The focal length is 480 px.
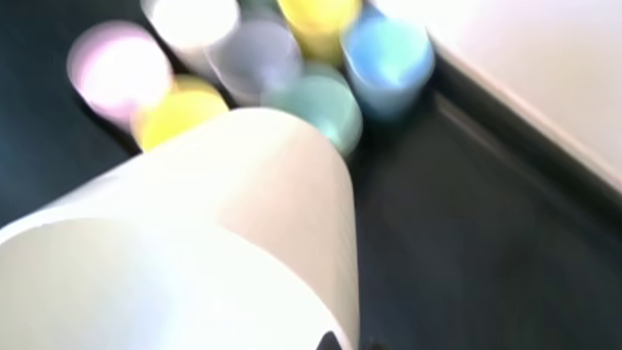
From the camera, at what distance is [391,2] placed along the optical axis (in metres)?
0.459

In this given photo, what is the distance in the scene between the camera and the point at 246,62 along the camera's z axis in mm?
426

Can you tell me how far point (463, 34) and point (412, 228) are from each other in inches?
7.21

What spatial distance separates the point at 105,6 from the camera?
554 millimetres

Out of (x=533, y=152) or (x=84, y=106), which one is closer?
(x=533, y=152)

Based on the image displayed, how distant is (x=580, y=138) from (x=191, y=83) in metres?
0.358

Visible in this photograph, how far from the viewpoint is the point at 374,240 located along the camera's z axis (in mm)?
445

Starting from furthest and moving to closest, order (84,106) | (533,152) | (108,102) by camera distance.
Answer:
(84,106) > (533,152) > (108,102)

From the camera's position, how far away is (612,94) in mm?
357

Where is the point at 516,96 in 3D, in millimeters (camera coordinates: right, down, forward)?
(191, -73, 433)

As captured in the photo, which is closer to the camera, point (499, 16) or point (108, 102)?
point (499, 16)

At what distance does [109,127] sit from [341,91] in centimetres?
24.9

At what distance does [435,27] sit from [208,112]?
0.735ft

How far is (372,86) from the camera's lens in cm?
40.9

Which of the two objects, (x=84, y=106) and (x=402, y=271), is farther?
(x=84, y=106)

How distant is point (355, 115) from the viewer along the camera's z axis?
0.394 metres

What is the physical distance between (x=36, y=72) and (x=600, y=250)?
0.595 meters

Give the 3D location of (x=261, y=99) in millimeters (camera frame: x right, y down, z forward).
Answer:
(-40, -62, 407)

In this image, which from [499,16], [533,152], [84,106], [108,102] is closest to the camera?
[499,16]

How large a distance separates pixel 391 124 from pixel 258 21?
0.518ft

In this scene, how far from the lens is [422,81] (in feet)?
1.400

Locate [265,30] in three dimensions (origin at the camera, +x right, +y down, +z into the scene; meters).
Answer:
(-0.038, -0.126, 0.428)

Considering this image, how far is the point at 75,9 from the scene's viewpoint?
21.85 inches
